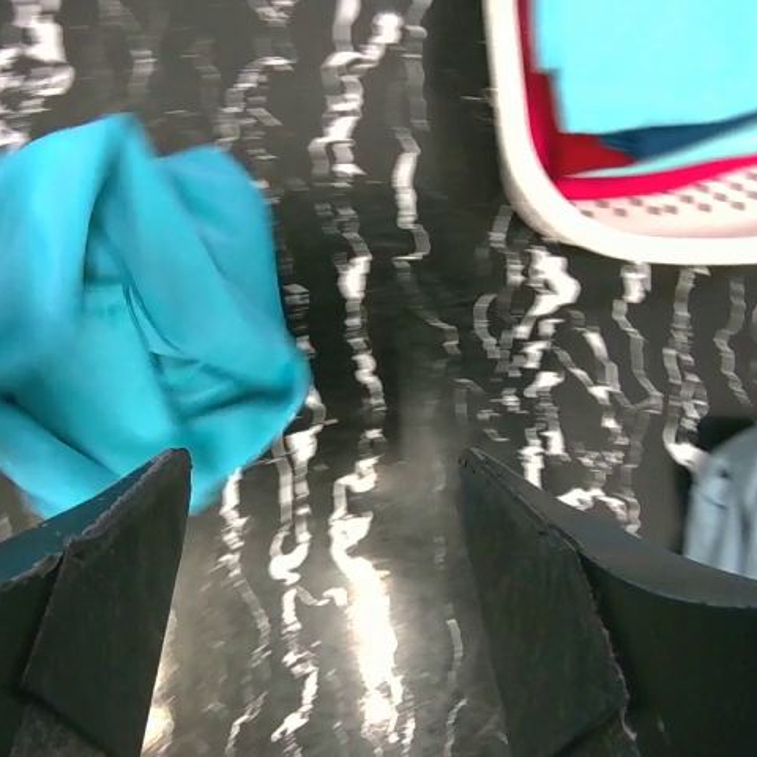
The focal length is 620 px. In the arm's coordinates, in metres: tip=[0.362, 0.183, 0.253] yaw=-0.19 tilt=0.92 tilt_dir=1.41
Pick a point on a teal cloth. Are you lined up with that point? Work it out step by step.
Teal cloth: pixel (639, 63)
Spot straight below the gripper: (340, 436)
Gap right in the image ≈ 0.154 m
Gap up in the image ≈ 0.189 m
Image right, in the arm's axes = (cos(yaw), sin(yaw)) = (cos(-0.19), sin(-0.19)) = (0.982, -0.189)
Image up, in the arm's axes = (-sin(yaw), cos(yaw)) = (0.189, 0.982)
Move = gap right * image right + gap up * image up = 0.154 * (0.982, -0.189) + 0.189 * (0.189, 0.982) = (0.187, 0.156) m
Goal = tip + move = (0.362, 0.183) + (0.187, 0.156) = (0.549, 0.339) m
Distance to move = sqrt(0.187^2 + 0.156^2) = 0.244 m
Lined up (within 0.02 m)? 0.244 >= 0.02, so no
